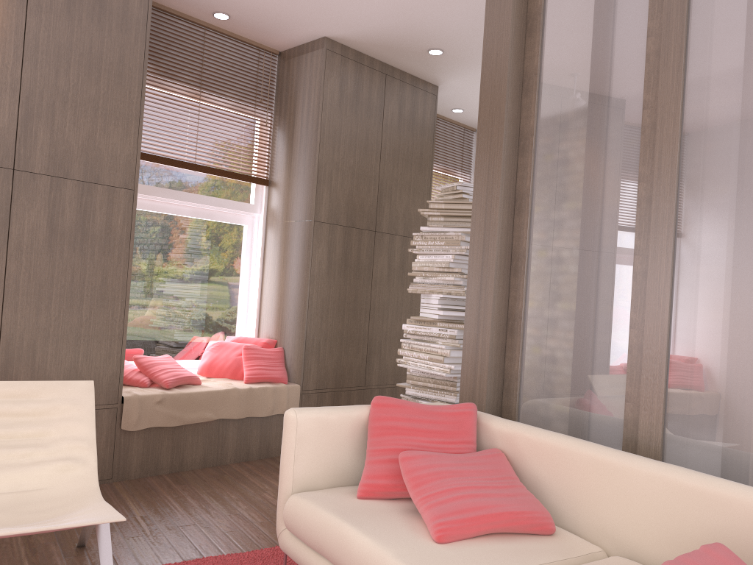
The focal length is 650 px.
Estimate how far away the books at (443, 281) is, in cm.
462.9
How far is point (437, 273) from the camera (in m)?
4.612
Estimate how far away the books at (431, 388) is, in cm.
453.9
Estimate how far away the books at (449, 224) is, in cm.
462.0
